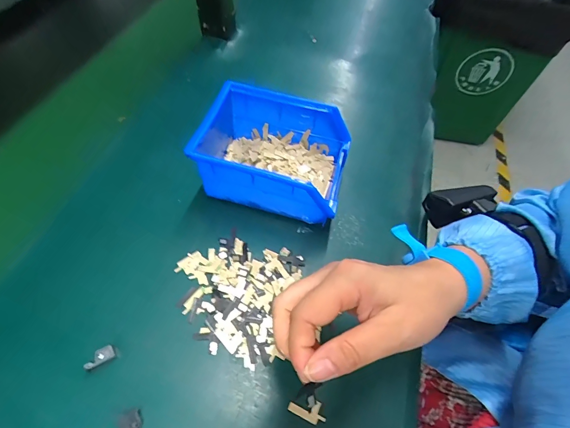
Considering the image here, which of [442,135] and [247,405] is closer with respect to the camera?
[247,405]

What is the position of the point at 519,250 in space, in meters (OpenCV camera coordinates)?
(0.171, 0.027, 0.244)

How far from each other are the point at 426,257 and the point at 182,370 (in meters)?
0.20

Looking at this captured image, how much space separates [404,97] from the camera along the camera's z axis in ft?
1.49

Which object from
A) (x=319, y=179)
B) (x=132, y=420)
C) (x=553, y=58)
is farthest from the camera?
(x=553, y=58)

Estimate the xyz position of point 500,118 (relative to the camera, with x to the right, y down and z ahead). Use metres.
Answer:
(0.868, -0.386, 1.342)

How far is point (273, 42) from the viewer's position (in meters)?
0.52

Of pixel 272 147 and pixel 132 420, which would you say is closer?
pixel 132 420

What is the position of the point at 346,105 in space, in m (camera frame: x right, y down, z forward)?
(0.082, -0.147, 0.449)

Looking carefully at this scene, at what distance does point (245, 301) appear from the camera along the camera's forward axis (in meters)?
0.28

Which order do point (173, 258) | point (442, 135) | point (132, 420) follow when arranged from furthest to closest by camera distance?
1. point (442, 135)
2. point (173, 258)
3. point (132, 420)

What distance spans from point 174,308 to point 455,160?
1.45m

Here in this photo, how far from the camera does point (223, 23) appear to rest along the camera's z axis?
0.49 meters

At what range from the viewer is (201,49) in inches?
19.42

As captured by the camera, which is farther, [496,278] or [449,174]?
[449,174]

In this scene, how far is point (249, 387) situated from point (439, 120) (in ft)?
4.52

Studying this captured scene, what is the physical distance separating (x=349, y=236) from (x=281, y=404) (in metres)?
0.16

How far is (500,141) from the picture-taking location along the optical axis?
1447mm

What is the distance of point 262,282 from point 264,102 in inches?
7.11

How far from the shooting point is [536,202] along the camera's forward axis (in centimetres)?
30.1

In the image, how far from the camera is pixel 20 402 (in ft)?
0.77

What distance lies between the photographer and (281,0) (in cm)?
65.7

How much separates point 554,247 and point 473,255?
0.265 feet
